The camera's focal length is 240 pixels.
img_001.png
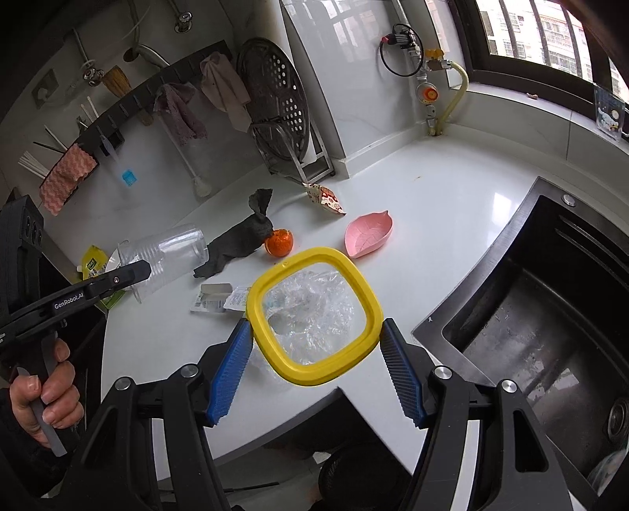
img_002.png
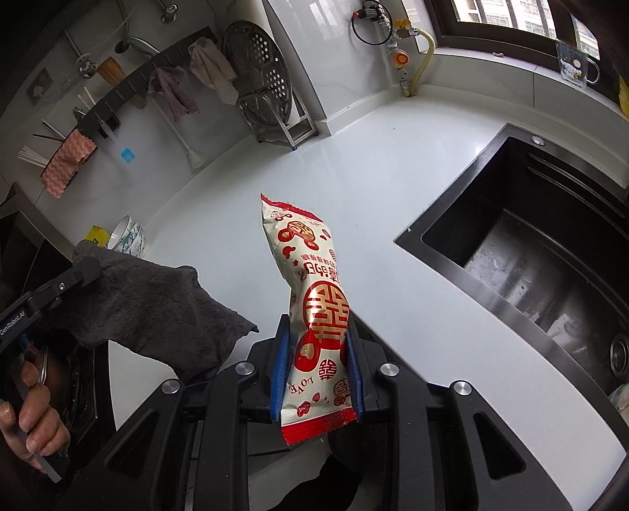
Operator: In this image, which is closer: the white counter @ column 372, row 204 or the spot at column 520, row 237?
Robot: The white counter @ column 372, row 204
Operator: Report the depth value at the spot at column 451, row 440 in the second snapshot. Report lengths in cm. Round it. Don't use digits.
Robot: Five centimetres
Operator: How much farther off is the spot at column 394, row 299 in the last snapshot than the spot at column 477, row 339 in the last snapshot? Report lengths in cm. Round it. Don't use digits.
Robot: Six centimetres
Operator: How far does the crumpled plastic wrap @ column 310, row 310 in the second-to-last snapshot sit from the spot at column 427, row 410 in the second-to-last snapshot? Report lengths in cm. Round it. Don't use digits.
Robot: Twenty-one centimetres
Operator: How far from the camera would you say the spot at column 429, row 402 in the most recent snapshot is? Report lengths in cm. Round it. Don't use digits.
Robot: Six centimetres
